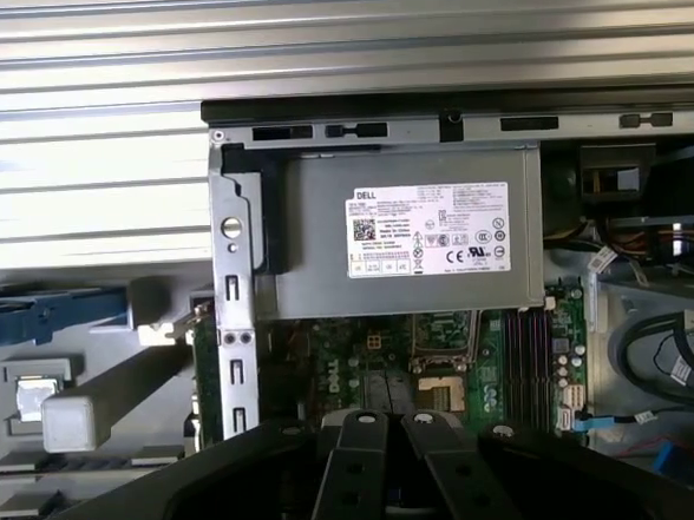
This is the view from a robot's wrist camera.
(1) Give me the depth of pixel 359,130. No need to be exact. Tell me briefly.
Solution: 21 cm from the camera.
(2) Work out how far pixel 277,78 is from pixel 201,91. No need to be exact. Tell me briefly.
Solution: Close to 6 cm.
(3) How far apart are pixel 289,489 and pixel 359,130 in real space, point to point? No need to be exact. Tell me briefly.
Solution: Just about 15 cm.
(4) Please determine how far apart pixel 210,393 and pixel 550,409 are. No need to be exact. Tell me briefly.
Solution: I get 26 cm.
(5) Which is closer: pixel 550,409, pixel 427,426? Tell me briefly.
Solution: Pixel 427,426 is closer to the camera.
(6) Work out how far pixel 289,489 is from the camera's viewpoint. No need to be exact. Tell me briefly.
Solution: It's 11 cm away.
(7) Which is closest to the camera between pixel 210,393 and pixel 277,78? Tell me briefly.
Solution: Pixel 210,393, by the look of it.
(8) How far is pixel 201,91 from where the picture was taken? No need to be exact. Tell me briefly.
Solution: Maybe 37 cm.
